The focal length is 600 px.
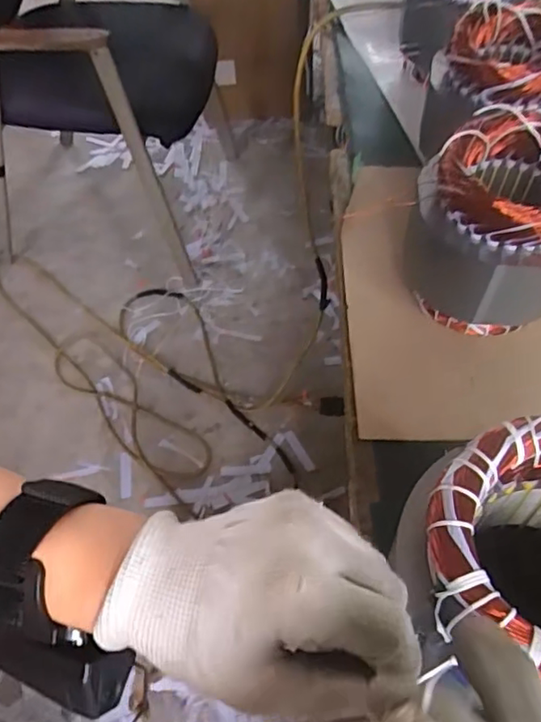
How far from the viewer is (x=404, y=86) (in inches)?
33.72

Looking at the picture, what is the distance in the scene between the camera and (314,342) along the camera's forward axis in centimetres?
154.8

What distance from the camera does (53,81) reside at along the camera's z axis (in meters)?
1.345

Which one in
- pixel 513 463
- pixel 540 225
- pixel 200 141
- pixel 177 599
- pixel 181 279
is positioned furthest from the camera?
pixel 200 141

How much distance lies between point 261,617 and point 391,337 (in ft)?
1.362

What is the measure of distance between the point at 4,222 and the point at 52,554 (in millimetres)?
1674

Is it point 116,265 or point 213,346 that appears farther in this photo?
point 116,265

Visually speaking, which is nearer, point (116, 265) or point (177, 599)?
point (177, 599)

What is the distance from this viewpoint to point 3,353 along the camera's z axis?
65.40 inches

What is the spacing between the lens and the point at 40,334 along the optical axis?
1.647 meters

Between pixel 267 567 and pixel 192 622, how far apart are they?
3.5cm

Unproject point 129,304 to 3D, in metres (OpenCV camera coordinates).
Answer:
(-0.383, -0.149, 1.696)

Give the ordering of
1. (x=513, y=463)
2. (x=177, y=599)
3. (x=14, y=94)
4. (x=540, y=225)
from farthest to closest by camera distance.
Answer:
(x=14, y=94) > (x=540, y=225) > (x=513, y=463) > (x=177, y=599)

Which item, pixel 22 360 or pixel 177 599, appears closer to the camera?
pixel 177 599

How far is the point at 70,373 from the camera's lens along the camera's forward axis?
62.60 inches

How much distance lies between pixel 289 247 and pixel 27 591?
5.417ft

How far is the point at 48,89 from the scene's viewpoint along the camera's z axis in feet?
4.482

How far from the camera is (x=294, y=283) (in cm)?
171.8

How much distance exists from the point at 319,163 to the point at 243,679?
1.896 meters

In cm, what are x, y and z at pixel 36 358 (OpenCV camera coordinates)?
(-61.6, -0.1, 162.8)

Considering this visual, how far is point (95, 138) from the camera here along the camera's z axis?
2075 millimetres

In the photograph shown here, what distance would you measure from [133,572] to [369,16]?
0.957 metres

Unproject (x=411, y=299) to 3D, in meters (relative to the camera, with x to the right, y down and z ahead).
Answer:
(0.137, -0.059, 0.594)
